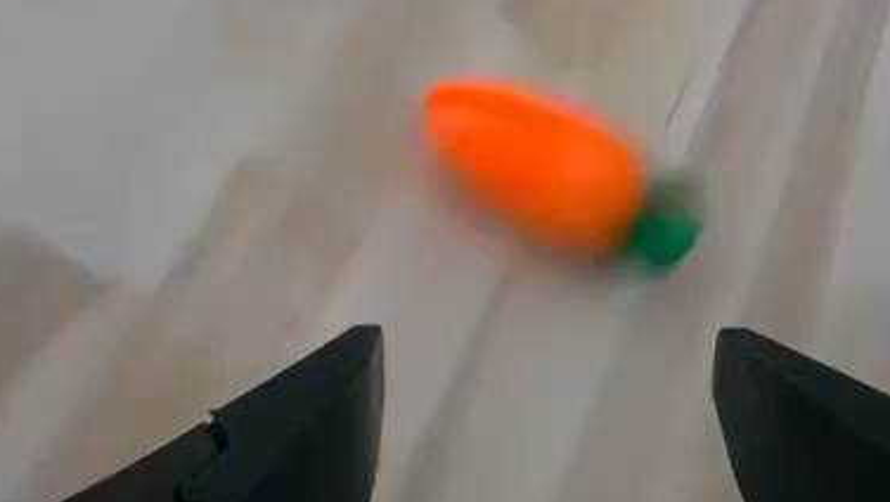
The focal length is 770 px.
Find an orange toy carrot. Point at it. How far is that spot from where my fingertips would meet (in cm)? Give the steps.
Where the fingertips would meet: at (553, 360), depth ≈ 11.0 cm
Orange toy carrot: at (536, 155), depth ≈ 22.2 cm
Ahead = object depth − fingertip depth = 22.2 − 11.0 = 11.2 cm
Right of the fingertips ≈ 0.5 cm
Down from the fingertips ≈ -4.0 cm
Total distance = √(ahead² + right² + down²) = √(11.2² + 0.5² + (-4.0)²) = 11.9 cm
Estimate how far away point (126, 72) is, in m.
0.211
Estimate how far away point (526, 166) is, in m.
0.223
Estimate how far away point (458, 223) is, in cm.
24.2
